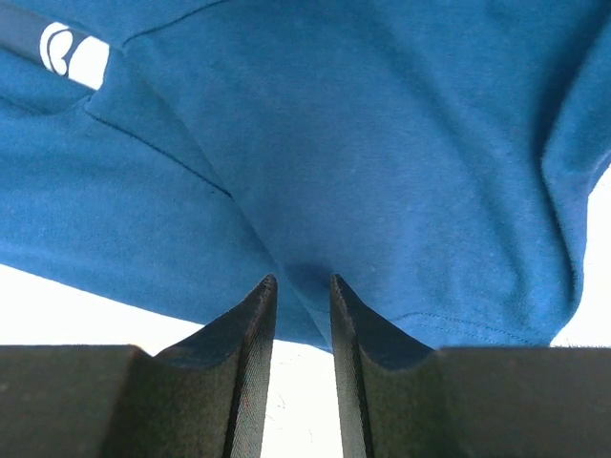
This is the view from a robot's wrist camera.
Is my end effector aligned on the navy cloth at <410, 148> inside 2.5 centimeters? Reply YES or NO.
NO

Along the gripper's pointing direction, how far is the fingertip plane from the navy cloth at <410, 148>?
3.4 centimeters

